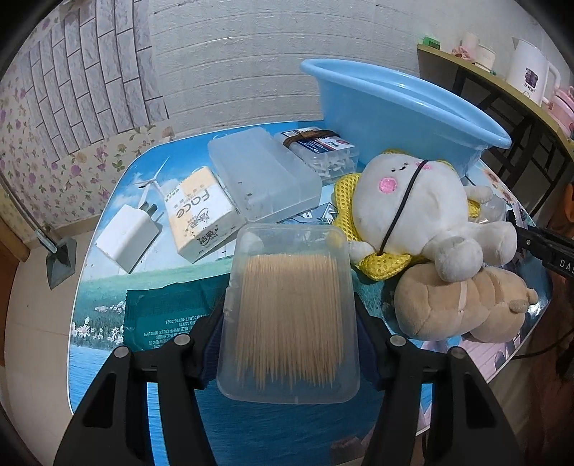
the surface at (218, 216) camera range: 0.129 metres
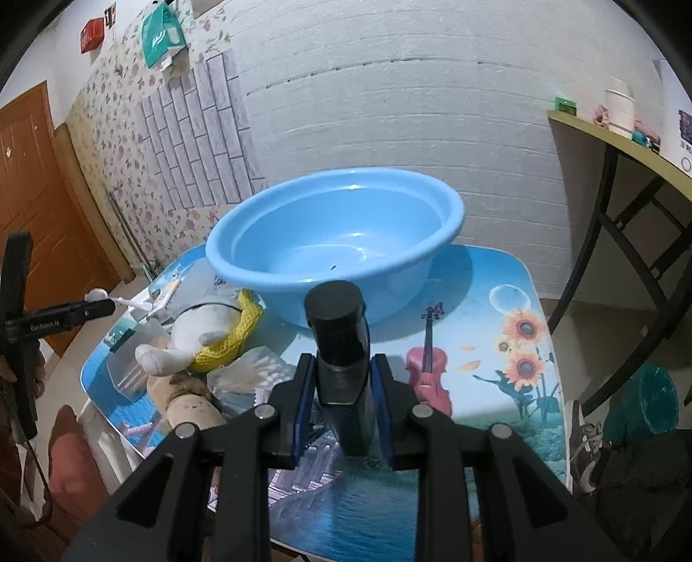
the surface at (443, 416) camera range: 0.073 metres
